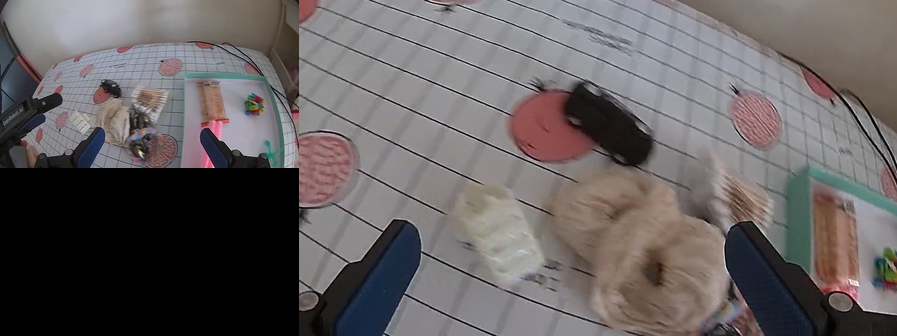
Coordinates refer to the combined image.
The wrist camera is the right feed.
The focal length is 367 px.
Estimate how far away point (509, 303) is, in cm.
19.4
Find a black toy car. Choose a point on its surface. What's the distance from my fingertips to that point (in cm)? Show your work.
Where the fingertips would meet: pixel (571, 214), depth ~ 13.1 cm
Black toy car: pixel (609, 125), depth ~ 25.1 cm
Forward = object depth - fingertip depth = 25.1 - 13.1 = 12.0 cm
Right of the fingertips ~ 2.6 cm
Down from the fingertips ~ -3.1 cm
Straight-line distance = sqrt(forward**2 + right**2 + down**2) = sqrt(12.0**2 + 2.6**2 + (-3.1)**2) = 12.7 cm
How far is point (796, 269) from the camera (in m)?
0.074
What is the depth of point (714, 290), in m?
0.173
